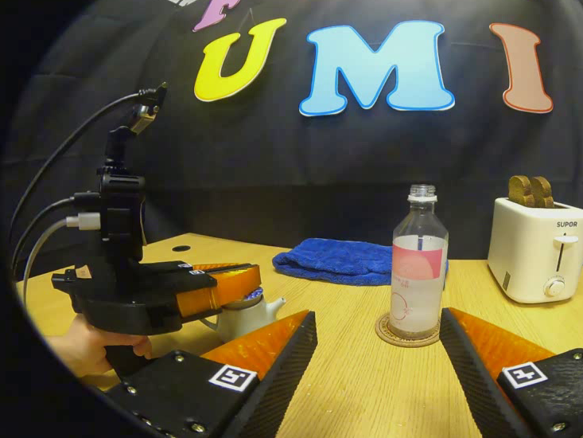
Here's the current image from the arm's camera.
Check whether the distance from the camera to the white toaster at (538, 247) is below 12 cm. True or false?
False.
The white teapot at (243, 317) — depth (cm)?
24.1 cm.
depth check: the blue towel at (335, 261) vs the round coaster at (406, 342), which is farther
The blue towel.
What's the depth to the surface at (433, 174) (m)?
0.449 m.
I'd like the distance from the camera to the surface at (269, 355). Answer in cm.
10.0 cm.
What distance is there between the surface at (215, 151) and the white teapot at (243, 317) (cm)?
57.5 cm.
